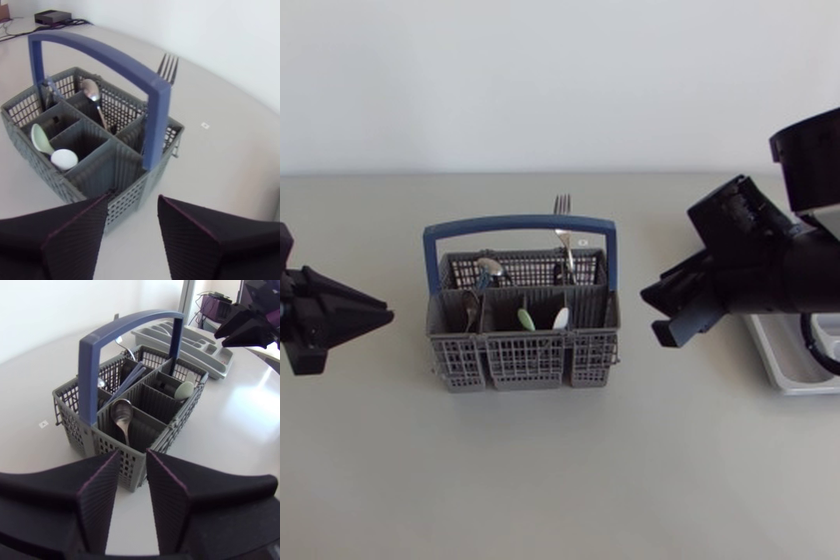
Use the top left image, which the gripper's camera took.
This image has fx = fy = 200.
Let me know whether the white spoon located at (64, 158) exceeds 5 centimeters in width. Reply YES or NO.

NO.

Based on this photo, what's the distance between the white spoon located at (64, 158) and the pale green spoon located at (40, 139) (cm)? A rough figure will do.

4 centimeters.

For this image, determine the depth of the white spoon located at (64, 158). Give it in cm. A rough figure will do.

19 centimeters.

